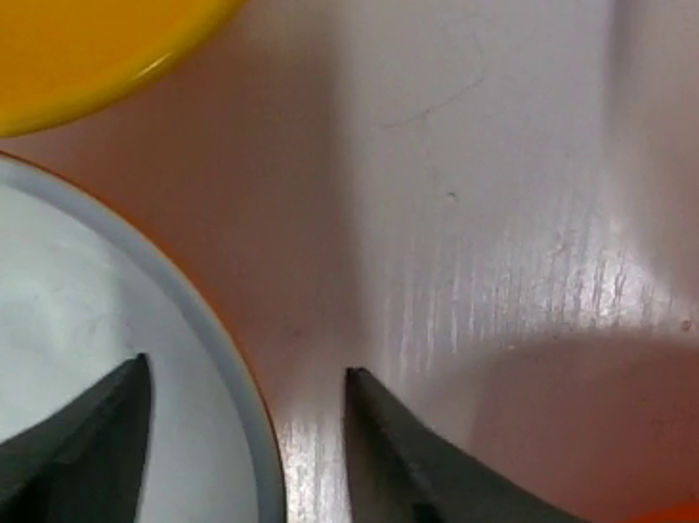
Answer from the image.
Looking through the camera, point (x=262, y=136) is about 155 mm away.
Measured from the camera, point (x=424, y=268) is 159 mm away.
The z-distance from the camera to point (x=371, y=52) is 151 mm.
A string stretched from point (x=251, y=336) to point (x=371, y=52) would measure 65 mm.
From the viewpoint of this photo, point (x=342, y=409) is 165 mm away.
Measured in 3D, the distance from point (x=262, y=136) to point (x=671, y=455) is 111 mm.
